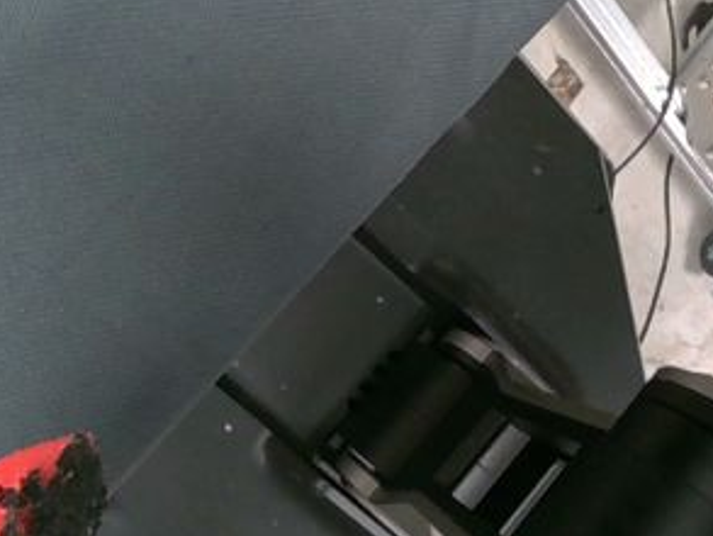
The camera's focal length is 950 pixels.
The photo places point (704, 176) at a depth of 113.3 centimeters.
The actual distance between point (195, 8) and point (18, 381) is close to 7.1 centimeters.
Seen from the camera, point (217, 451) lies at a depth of 81.0 centimeters.
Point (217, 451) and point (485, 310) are 26.6 centimeters apart.
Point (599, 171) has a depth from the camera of 89.1 centimeters.
